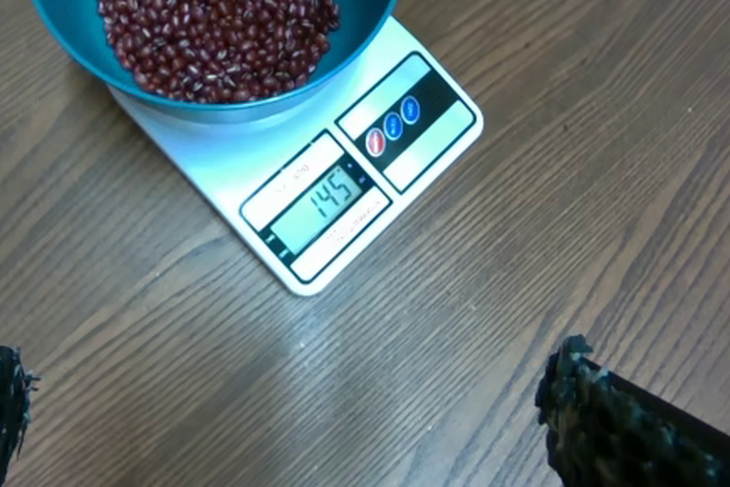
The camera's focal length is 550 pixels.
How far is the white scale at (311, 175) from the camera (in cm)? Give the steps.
True span ≈ 15.1 cm
Edge pixels: (208, 199), (400, 23)
Span in the image = sqrt((400 - 208)^2 + (199 - 23)^2) = 260 px
Depth = focal length * true span / span in the image = 550 * 15.1 / 260 = 31.9 cm
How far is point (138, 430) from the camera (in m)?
0.278
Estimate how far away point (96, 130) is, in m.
0.315
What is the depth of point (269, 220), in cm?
29.0
